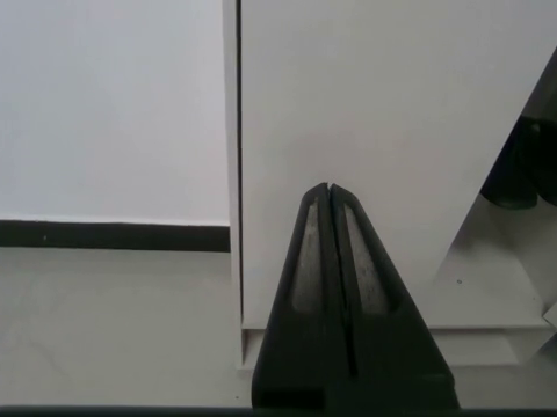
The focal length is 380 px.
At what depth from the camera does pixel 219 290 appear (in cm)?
64.6

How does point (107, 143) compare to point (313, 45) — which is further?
point (107, 143)

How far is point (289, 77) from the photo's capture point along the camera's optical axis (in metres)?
0.250

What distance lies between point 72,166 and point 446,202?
1.755ft

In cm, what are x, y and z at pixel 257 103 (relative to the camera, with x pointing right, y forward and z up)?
(-1.4, 26.0, 7.2)

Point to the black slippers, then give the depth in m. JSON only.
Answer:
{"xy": [537, 172], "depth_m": 0.422}

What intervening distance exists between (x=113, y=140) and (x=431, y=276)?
0.471 metres

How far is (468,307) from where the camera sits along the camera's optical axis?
1.691ft

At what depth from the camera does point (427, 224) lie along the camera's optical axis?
1.163ft

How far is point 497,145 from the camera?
0.298 m

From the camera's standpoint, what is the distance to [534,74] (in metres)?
0.258

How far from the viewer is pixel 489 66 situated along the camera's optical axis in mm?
253

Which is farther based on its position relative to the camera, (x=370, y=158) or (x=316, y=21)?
(x=370, y=158)

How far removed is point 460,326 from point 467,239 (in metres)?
0.165

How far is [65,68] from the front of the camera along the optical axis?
50.0cm

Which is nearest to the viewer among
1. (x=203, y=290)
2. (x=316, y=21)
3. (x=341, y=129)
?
(x=316, y=21)

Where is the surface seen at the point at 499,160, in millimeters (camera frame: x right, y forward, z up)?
(260, 432, 57)

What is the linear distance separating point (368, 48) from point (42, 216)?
62.5cm
